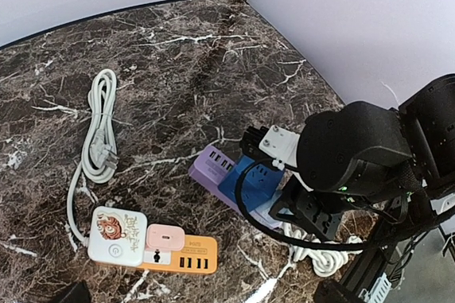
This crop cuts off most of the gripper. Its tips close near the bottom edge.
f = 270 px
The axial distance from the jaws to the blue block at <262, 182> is 25 centimeters.
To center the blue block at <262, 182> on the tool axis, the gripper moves 8 centimeters right and 9 centimeters down.
